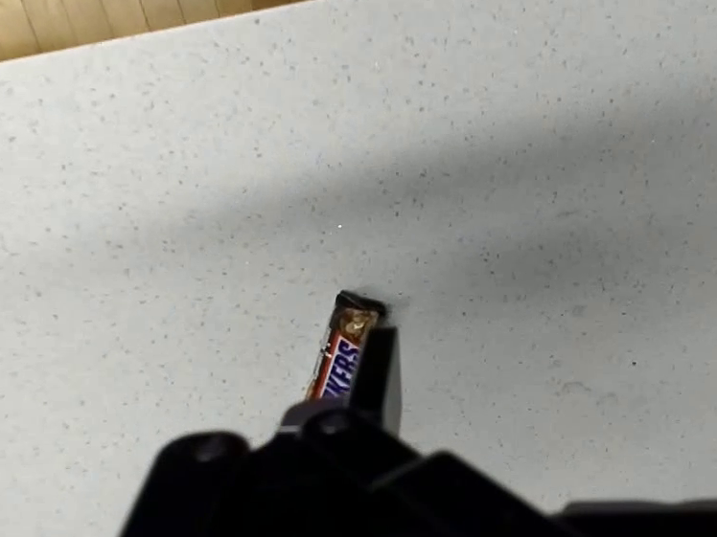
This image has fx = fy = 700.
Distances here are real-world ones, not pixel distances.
The distance from the spot at pixel x=274, y=333 to the spot at pixel x=500, y=385 is 16.2cm.
Out of the spot at pixel x=670, y=340 and the spot at pixel x=368, y=415, closest to the camera is the spot at pixel x=368, y=415.
Taking depth into account, the spot at pixel x=103, y=76 and the spot at pixel x=670, y=340 are 40.7cm apart.
The spot at pixel x=103, y=76 is at a depth of 41.3cm.
